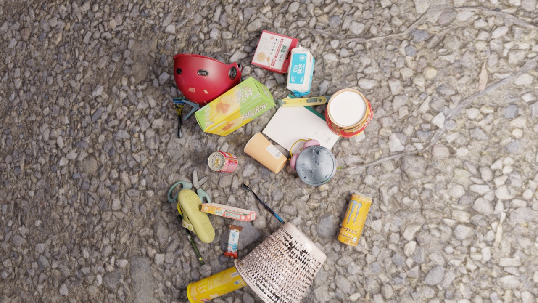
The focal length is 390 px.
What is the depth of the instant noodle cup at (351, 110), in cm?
109.2
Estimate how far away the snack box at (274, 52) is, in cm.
121.5
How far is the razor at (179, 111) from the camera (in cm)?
132.5
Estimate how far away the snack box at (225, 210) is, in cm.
120.8
